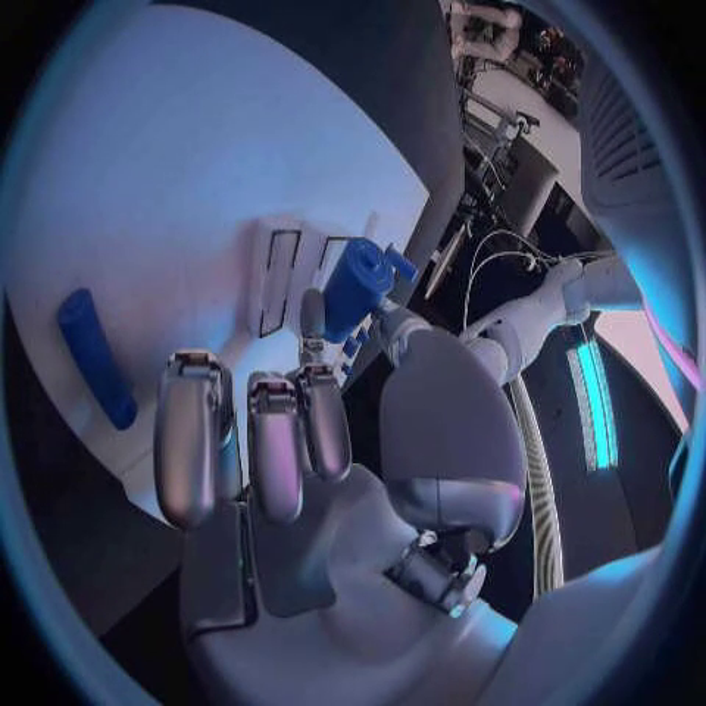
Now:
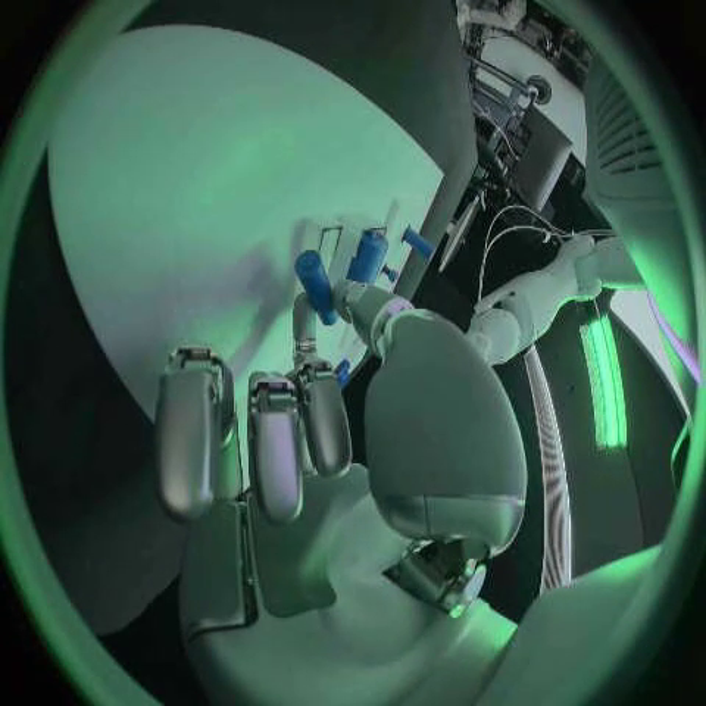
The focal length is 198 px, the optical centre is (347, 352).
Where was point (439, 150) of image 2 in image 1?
[425, 167]
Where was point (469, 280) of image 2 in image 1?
[456, 307]
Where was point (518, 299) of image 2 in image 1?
[505, 327]
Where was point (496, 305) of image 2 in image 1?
[482, 333]
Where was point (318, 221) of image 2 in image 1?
[278, 225]
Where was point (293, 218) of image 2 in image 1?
[245, 219]
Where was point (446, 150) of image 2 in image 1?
[433, 169]
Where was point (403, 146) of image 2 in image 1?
[385, 153]
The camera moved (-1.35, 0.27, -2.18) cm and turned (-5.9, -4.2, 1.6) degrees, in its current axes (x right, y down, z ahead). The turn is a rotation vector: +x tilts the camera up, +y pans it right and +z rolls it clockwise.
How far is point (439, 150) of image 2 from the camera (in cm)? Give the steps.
Match in image 1: (425, 167)
Lens distortion: too large to triangulate
Depth ~ 18.6 cm
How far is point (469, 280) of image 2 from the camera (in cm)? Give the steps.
Match in image 1: (456, 307)
Lens distortion: too large to triangulate
Depth ~ 205.5 cm
